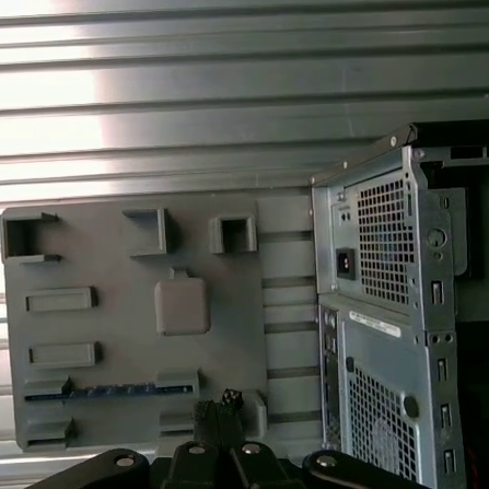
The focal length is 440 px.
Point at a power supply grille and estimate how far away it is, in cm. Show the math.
Pixel: (387, 249)
Opposite edges: (383, 184), (389, 299)
Size in pixels = √((389 - 383)² + (299 - 184)²) = 115 px
True size ≈ 7.4 cm
Depth = focal length × true size / size in pixels = 440 × 7.4 / 115 = 28.3 cm
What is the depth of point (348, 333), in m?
0.310
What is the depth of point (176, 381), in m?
0.350
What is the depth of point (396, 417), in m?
0.243
